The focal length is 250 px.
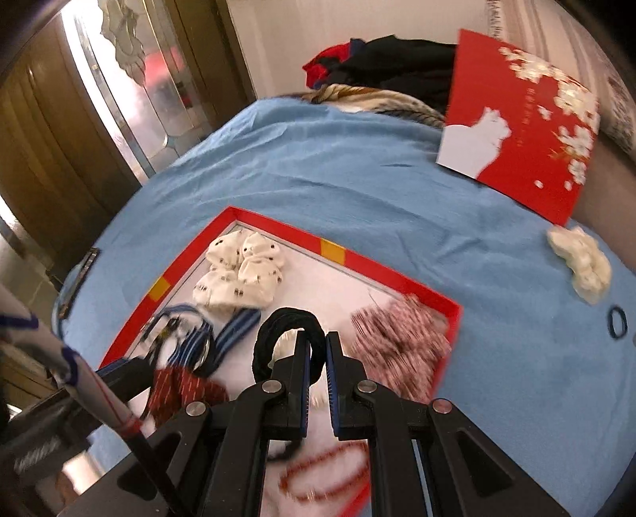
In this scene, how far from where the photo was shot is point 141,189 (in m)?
0.410

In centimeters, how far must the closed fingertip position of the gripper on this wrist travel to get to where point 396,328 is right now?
5.9

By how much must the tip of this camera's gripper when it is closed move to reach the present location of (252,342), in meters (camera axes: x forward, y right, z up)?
(0.066, -0.053, -0.021)

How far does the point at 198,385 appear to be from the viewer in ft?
0.461

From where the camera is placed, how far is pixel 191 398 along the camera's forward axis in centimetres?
13.3

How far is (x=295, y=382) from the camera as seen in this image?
8.0 centimetres

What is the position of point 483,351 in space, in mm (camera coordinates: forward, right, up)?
(164, 144, -66)

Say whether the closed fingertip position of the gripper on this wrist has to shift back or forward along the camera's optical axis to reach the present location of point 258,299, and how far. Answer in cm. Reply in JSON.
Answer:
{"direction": "forward", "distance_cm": 6.8}

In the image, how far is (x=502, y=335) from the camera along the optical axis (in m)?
0.166

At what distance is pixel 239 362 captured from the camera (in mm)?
186

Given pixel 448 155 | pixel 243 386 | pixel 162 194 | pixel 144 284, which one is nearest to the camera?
pixel 243 386

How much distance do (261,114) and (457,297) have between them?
0.497 meters

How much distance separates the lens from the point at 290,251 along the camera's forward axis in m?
0.243

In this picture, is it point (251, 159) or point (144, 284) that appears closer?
point (144, 284)

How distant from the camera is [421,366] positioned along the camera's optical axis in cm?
13.6

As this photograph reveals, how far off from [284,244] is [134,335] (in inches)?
7.71

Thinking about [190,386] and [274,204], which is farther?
[274,204]

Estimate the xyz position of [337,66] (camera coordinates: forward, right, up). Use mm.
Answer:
(461, 60, 539)

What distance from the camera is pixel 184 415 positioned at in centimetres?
5.6

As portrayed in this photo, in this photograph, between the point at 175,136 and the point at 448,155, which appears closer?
the point at 448,155

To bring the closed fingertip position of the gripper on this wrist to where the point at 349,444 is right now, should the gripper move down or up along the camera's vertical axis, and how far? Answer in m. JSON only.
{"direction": "down", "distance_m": 0.085}

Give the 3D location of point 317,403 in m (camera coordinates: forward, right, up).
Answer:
(0.161, 0.003, -0.095)

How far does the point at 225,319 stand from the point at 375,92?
485 millimetres

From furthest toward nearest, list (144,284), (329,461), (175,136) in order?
(175,136), (144,284), (329,461)

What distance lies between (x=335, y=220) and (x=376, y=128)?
0.226m

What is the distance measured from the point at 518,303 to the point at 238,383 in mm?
269

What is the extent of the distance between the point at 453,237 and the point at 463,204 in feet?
0.214
